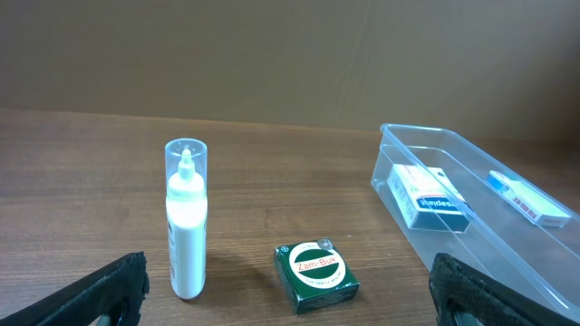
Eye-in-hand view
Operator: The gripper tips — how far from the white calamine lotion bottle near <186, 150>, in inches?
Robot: roughly 5.5 in
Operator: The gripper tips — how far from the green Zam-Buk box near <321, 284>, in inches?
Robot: roughly 7.5 in
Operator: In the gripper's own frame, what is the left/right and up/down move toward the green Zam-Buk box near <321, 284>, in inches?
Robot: right by 1.1 in; down by 5.7 in
